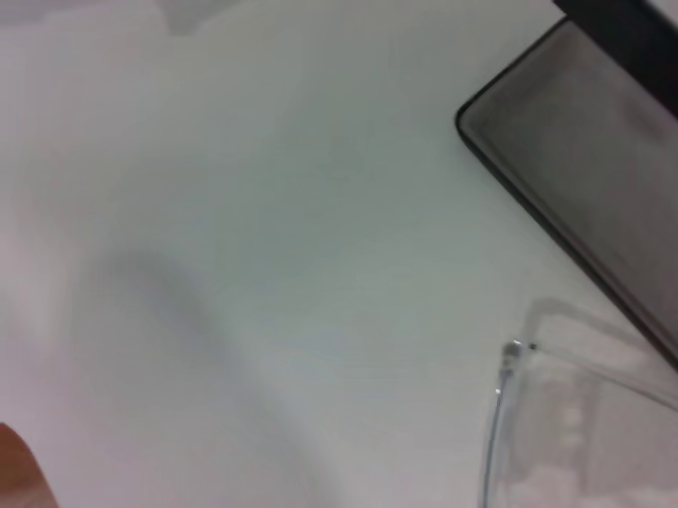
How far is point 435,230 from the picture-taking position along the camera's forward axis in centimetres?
26.7

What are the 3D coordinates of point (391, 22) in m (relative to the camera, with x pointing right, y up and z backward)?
(0.020, 0.104, -0.286)

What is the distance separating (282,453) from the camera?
27.1 cm

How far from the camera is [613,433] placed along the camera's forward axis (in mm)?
238

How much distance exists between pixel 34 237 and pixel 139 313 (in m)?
0.073

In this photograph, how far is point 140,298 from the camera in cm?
30.1

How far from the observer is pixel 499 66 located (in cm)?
26.9

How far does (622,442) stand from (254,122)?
8.00 inches

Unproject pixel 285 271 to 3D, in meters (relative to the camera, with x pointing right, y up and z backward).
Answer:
(-0.027, -0.007, -0.283)

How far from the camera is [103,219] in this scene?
12.32 inches

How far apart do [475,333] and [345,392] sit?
0.059 metres

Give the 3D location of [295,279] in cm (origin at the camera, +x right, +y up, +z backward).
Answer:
(-2.2, -1.0, -28.1)

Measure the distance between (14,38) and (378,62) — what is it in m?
0.203

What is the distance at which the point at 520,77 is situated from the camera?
0.255 m

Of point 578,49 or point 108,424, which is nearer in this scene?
point 578,49

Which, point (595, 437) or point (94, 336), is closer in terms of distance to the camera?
point (595, 437)

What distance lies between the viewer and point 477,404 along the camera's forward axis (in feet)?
0.829

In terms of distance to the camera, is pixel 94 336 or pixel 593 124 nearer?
pixel 593 124

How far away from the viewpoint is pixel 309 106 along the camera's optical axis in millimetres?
291

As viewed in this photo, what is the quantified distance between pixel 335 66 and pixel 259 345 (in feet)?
0.426

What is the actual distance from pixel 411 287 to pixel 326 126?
0.082m
